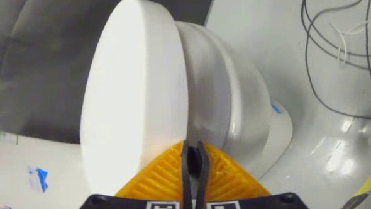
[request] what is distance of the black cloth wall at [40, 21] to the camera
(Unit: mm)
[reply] 451 mm
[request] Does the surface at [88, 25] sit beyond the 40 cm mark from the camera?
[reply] Yes
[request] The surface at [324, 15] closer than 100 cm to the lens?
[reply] Yes
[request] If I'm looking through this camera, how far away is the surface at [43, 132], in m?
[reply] 0.603 m
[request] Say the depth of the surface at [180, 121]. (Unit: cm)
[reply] 14.4 cm
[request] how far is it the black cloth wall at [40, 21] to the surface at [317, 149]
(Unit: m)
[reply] 0.844 m
